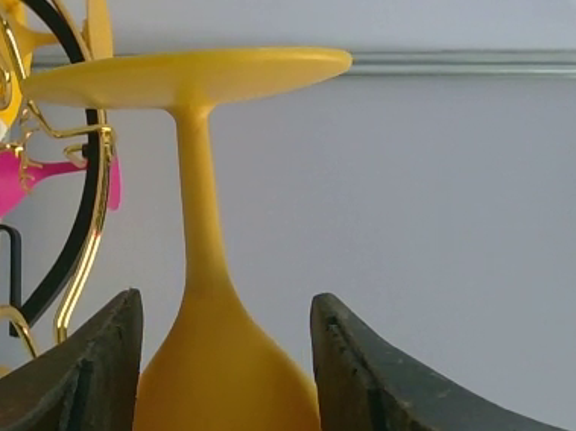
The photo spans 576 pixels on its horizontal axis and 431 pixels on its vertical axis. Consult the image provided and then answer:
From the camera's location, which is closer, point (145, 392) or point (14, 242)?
point (145, 392)

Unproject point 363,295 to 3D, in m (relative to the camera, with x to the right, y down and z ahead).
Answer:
(0.108, 0.116, 0.877)

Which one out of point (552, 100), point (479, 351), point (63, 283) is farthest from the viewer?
point (552, 100)

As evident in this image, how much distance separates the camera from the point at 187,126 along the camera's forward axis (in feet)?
0.436

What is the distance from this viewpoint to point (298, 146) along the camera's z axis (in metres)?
0.921

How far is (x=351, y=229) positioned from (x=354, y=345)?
0.795 meters

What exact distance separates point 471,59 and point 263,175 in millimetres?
362

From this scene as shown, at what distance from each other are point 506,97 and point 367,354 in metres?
0.930

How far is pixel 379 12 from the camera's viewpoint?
2.738ft

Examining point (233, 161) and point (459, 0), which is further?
point (233, 161)

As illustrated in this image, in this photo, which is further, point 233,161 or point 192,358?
point 233,161

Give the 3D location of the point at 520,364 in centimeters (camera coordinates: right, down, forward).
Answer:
(32.5, 21.1, 86.7)

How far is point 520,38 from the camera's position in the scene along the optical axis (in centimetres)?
90.7

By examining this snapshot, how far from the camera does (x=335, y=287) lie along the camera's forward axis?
87.8 cm

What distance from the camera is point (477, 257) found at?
89.6 cm

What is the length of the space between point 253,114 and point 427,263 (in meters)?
0.345

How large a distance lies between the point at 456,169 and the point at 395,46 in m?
0.207

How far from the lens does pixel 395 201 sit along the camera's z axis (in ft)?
2.982

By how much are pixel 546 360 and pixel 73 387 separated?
0.896 meters

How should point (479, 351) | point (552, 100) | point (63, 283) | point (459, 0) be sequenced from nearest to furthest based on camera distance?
point (63, 283) → point (459, 0) → point (479, 351) → point (552, 100)

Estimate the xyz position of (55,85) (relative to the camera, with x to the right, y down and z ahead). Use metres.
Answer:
(-0.049, -0.027, 0.120)

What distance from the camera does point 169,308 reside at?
0.861 m

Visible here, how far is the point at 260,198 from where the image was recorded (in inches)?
35.49
